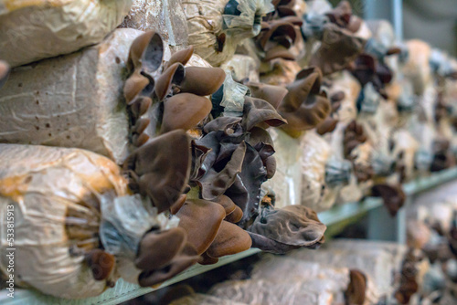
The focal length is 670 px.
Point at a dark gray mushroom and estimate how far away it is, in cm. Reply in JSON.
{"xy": [286, 229], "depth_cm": 60.7}
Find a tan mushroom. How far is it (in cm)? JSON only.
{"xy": [161, 168], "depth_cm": 50.1}
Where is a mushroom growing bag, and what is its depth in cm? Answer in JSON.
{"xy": [321, 173], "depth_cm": 80.0}
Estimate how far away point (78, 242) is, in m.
0.489
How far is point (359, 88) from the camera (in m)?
0.981
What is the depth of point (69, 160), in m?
0.500
